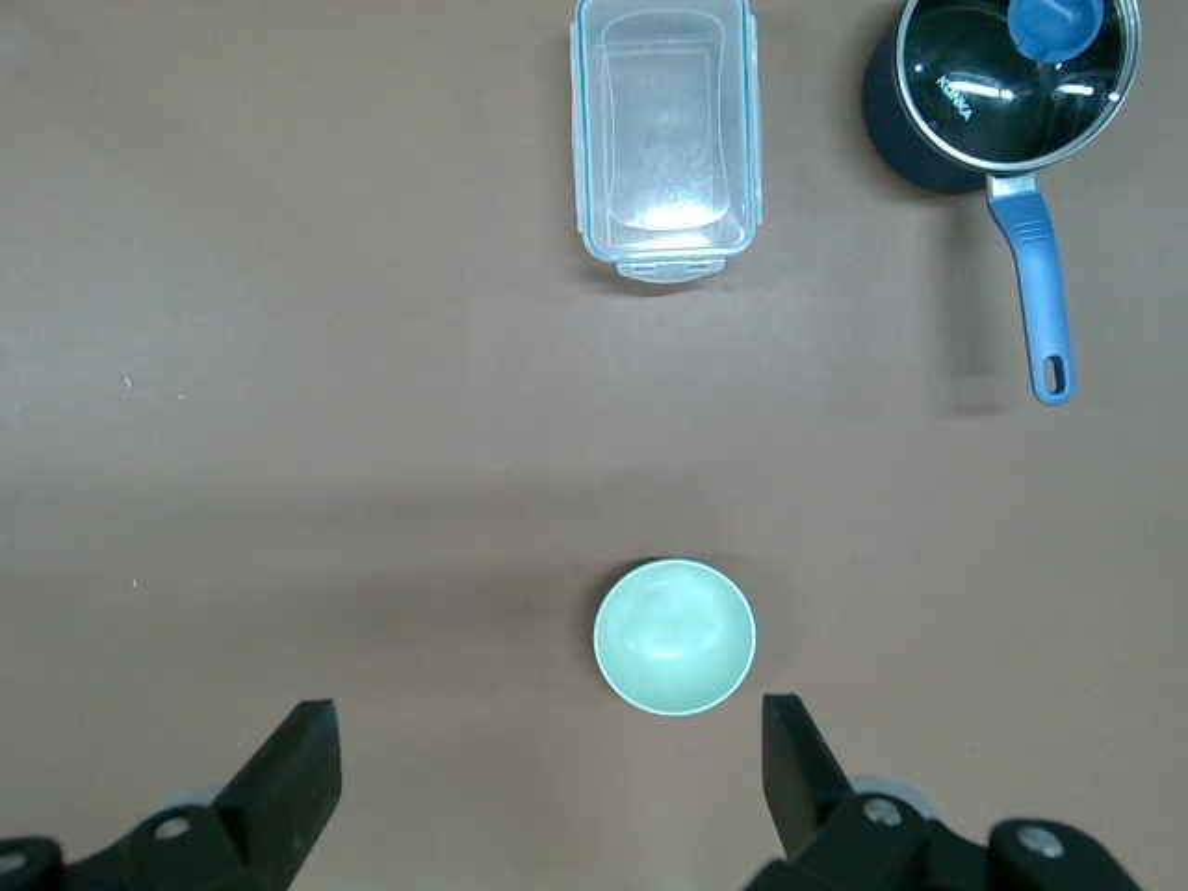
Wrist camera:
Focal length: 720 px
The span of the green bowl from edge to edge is 13.6 centimeters.
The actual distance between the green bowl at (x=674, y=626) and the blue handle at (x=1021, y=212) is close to 42.8 centimeters.
